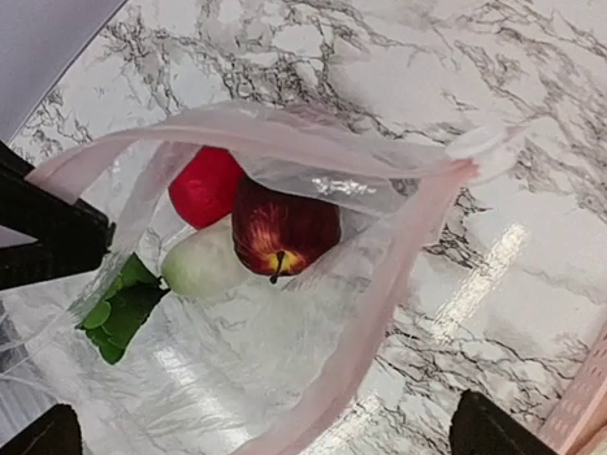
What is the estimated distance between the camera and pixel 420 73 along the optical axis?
1.276ft

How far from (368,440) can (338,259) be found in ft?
0.495

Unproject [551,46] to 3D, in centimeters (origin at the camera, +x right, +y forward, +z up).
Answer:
(24.1, 36.0, 16.7)

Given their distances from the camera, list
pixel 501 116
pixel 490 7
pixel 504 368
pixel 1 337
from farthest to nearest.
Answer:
1. pixel 1 337
2. pixel 490 7
3. pixel 501 116
4. pixel 504 368

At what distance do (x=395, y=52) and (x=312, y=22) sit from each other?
0.096m

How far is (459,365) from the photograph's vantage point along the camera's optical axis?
1.073 ft

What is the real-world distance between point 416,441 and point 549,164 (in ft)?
0.818

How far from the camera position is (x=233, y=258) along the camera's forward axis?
308 millimetres

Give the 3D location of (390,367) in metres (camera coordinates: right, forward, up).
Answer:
(0.070, 0.341, -0.110)

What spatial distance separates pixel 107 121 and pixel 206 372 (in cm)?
30.6

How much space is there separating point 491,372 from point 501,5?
339 mm

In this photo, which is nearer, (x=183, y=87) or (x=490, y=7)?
(x=490, y=7)

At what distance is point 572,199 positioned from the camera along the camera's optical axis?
0.329 meters

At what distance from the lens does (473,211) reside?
350 mm

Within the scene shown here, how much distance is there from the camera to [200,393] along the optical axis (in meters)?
0.374

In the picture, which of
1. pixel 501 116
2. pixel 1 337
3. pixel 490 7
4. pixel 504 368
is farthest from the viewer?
pixel 1 337

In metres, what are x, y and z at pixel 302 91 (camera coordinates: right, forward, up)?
(0.000, 0.416, 0.129)

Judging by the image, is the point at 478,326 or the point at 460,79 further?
the point at 460,79

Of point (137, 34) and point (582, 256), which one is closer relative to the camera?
point (582, 256)

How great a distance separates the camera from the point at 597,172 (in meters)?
0.327

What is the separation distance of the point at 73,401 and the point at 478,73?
51.6cm

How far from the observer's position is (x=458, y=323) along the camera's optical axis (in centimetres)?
33.5

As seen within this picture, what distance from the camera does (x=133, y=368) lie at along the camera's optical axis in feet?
1.300
